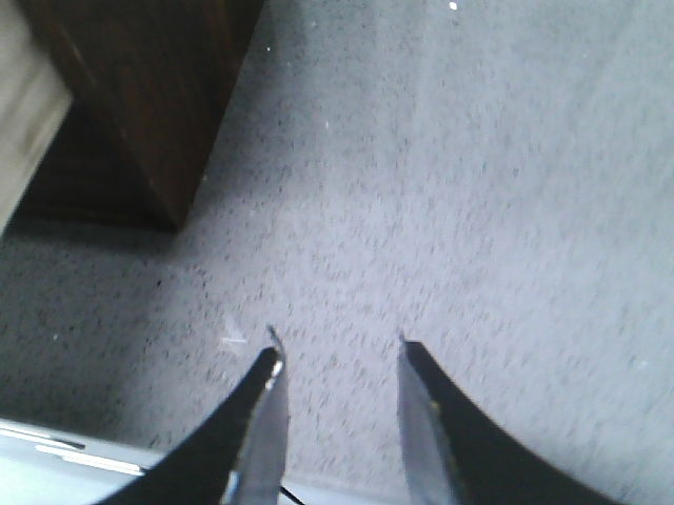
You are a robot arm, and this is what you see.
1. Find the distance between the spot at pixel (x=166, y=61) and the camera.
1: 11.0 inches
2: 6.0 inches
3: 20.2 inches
1: 11.0 inches
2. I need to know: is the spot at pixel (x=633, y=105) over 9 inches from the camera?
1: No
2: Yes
2: Yes
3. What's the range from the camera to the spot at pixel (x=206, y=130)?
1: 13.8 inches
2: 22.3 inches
1: 13.8 inches
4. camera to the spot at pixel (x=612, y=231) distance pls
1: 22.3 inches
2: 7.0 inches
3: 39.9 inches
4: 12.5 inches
4: 12.5 inches
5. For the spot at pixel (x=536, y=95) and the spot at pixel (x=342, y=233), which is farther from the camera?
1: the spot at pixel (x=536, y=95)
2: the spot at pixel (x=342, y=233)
1: the spot at pixel (x=536, y=95)
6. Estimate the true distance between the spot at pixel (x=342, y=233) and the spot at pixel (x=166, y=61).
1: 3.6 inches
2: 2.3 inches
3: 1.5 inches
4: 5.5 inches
4: 5.5 inches
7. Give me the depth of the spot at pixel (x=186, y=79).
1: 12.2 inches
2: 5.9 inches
1: 12.2 inches
